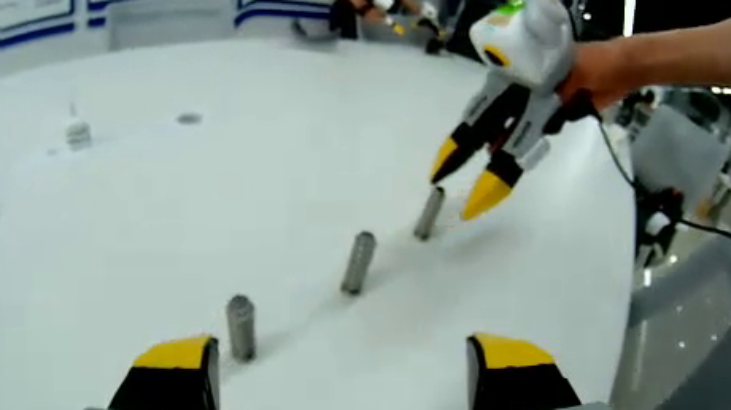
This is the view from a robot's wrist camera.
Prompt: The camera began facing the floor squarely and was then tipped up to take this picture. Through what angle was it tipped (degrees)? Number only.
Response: 55

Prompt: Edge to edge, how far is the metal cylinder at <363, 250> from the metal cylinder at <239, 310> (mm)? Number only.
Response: 85

